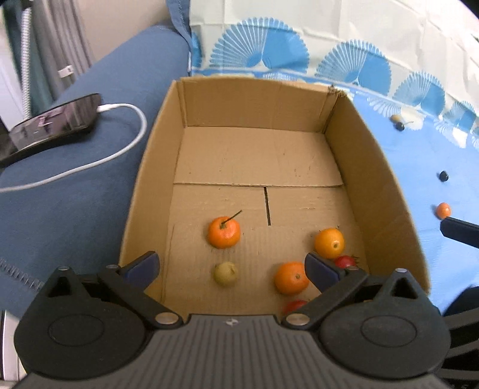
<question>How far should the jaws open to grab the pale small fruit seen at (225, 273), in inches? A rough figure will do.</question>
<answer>1 in.</answer>
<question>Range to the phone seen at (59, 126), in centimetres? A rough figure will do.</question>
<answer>18 cm.</answer>
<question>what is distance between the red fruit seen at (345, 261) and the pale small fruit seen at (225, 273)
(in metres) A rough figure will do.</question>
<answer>0.14 m.</answer>
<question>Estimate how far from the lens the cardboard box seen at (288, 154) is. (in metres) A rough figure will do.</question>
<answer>0.36 m.</answer>
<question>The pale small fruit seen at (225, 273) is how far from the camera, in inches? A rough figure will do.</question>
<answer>9 in.</answer>
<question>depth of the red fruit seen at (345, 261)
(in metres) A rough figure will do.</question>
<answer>0.23 m.</answer>
